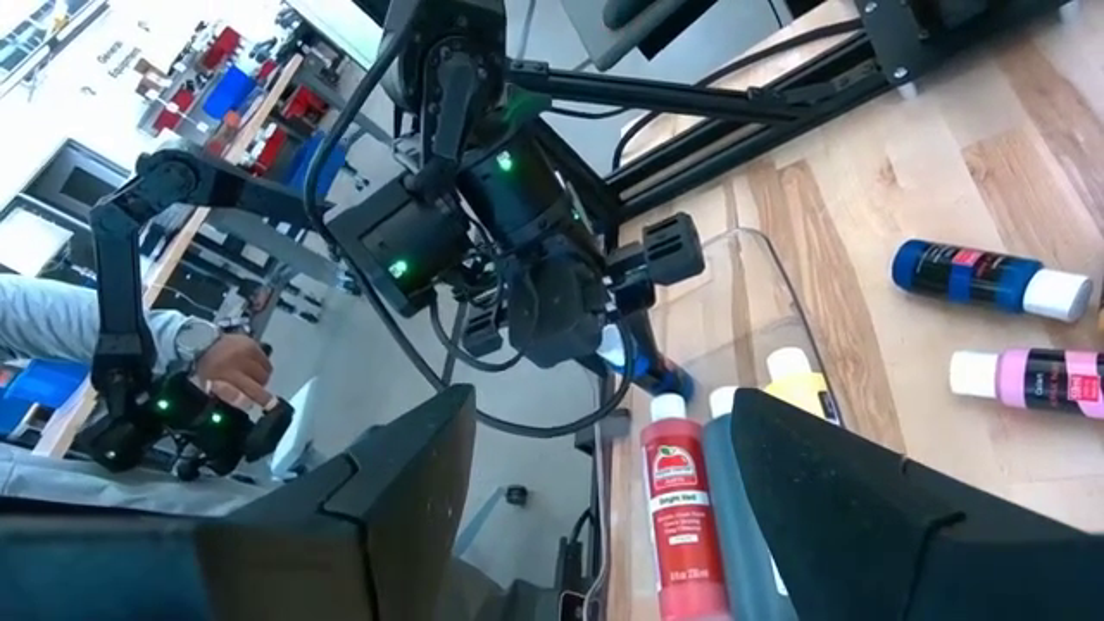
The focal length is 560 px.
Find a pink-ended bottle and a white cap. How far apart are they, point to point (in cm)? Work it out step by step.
Pink-ended bottle: pixel (1032, 378), depth ≈ 29.9 cm
White cap: pixel (1060, 290), depth ≈ 31.4 cm
Gap in the image plane ≈ 5.6 cm
Depth gap = 31.4 − 29.9 = 1.5 cm
Total distance = √(gap in the image plane² + depth gap²) = √(5.6² + 1.5²) = 5.8 cm
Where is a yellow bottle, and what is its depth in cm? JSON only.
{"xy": [799, 387], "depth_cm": 36.8}
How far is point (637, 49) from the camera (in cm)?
79.2
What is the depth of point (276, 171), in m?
3.544
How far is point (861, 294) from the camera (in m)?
0.422
